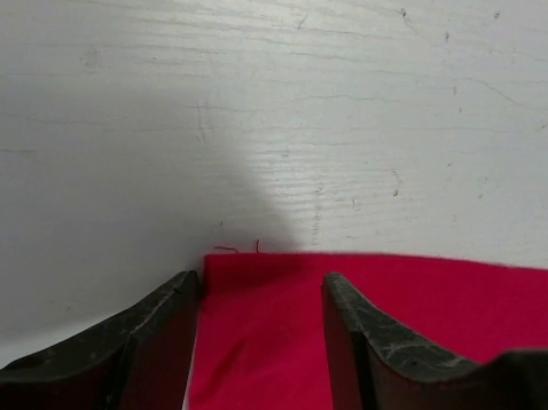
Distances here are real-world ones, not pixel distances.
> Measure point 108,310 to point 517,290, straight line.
About 19.3 centimetres apart.
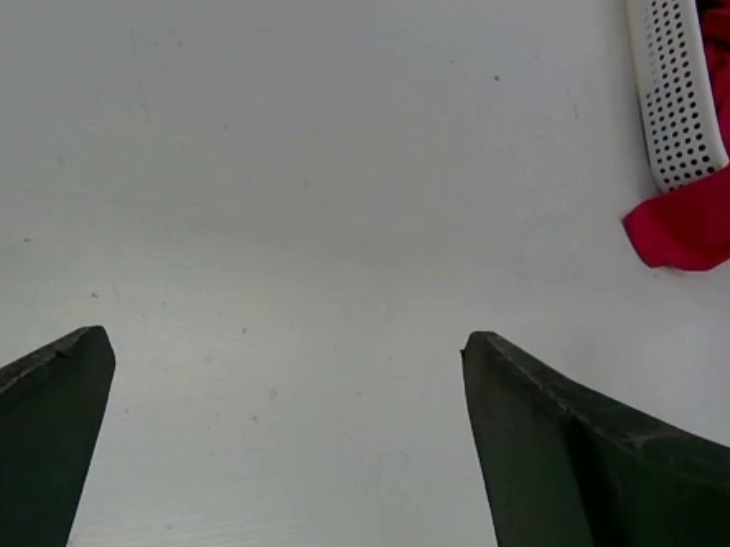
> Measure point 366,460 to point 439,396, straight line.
About 8.1 centimetres apart.
